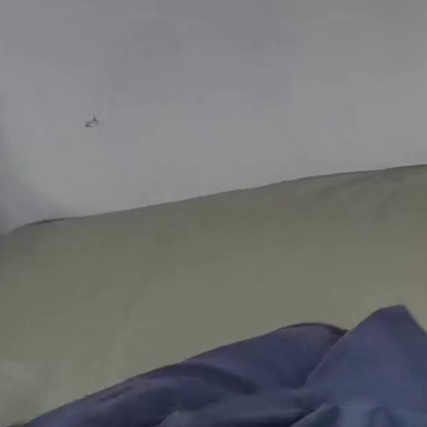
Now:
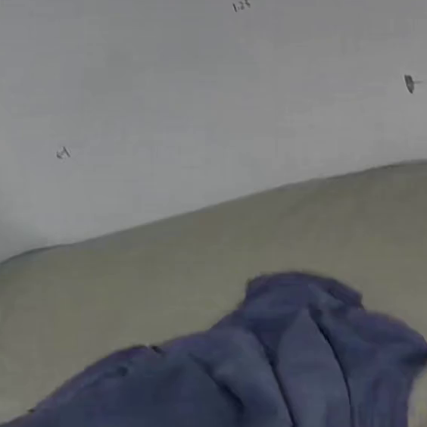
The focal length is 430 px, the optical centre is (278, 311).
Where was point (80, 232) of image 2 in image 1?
[99, 206]
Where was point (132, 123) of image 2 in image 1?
[164, 99]
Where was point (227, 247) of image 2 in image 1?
[254, 231]
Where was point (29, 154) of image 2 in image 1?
[56, 122]
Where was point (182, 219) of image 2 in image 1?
[207, 201]
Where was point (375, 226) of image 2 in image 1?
[409, 223]
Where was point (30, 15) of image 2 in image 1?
out of view
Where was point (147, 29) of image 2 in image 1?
[190, 5]
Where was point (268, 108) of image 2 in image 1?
[305, 97]
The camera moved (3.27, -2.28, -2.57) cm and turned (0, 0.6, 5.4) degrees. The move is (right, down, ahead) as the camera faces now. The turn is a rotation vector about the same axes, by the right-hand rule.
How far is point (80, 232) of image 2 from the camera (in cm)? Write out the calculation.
Match in image 1: (99, 206)
Lens distortion: too large to triangulate
Depth by eye: about 128.6 cm
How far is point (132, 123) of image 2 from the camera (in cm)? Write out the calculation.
Match in image 1: (164, 99)
Lens distortion: too large to triangulate
Depth by eye: about 104.7 cm
